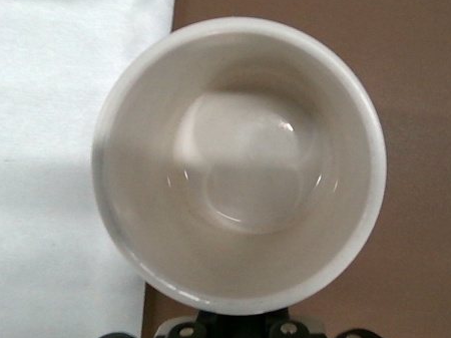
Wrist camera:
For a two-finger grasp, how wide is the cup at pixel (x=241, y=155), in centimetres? Just about 9.5 centimetres.
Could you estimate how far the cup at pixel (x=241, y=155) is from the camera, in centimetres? The camera is 20.7 centimetres from the cup at pixel (x=241, y=155).
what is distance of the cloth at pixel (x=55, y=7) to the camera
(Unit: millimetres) Its depth is about 244 millimetres.
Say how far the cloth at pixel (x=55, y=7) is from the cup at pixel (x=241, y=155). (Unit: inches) Best guess: 6.2 inches.
